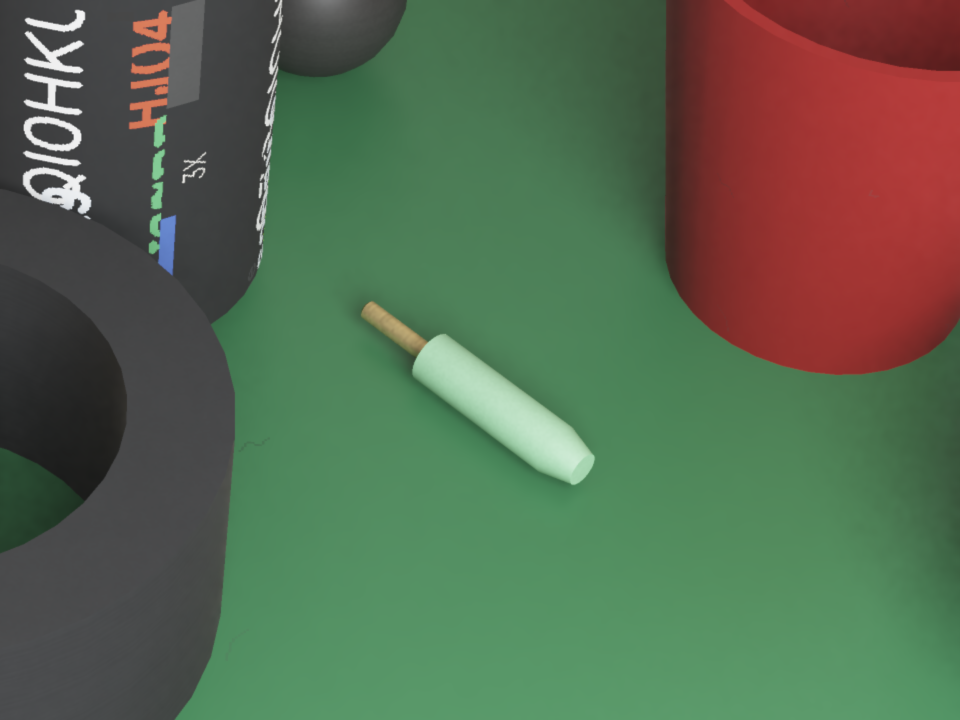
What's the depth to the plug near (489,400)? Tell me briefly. The z-distance from the camera to the plug near (489,400) is 589 millimetres.
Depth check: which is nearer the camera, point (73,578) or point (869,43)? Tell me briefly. Checking point (73,578) against point (869,43), the one with less depth is point (73,578).
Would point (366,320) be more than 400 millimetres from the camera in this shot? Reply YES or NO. YES
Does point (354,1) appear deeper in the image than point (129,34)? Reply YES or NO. YES
